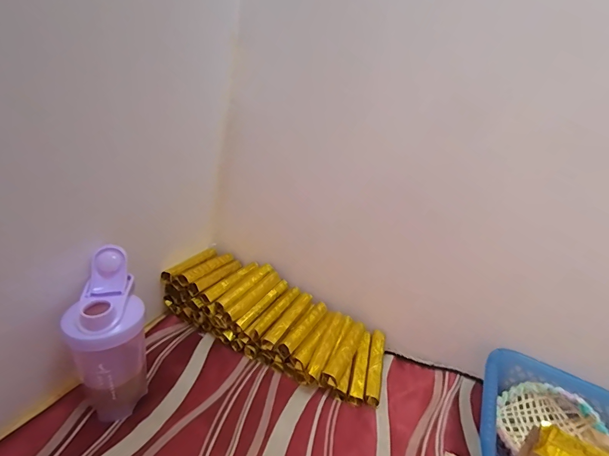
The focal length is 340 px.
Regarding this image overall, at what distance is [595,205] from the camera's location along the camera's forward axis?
1.945 feet

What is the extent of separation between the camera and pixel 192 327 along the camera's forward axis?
61.1cm

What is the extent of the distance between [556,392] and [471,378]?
11.6 cm

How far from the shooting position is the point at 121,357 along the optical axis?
407mm

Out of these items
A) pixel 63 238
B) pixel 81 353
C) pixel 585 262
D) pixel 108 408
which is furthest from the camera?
pixel 585 262

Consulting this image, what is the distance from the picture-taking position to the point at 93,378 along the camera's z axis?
15.97 inches

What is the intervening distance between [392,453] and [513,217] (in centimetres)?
46.8

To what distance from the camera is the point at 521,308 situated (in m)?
0.631

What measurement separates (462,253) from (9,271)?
30.17 inches

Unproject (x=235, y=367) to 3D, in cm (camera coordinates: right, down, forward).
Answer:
(-10.9, 22.1, 54.5)

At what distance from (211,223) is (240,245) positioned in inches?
3.87

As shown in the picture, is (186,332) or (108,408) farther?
(186,332)

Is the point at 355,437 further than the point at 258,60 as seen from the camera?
No

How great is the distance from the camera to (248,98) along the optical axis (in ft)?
1.980

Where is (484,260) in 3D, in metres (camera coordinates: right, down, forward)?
(0.349, 0.064, 0.667)

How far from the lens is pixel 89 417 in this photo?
1.446 ft

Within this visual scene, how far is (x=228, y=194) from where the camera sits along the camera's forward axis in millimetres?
718

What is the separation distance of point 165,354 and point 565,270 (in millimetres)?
699

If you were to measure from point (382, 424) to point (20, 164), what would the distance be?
546mm

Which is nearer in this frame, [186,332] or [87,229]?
[87,229]

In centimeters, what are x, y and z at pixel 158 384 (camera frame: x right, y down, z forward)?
(-21.3, 23.0, 50.3)

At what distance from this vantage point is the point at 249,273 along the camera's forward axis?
0.648 metres

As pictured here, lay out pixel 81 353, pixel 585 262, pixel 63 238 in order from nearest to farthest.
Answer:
pixel 81 353 → pixel 63 238 → pixel 585 262
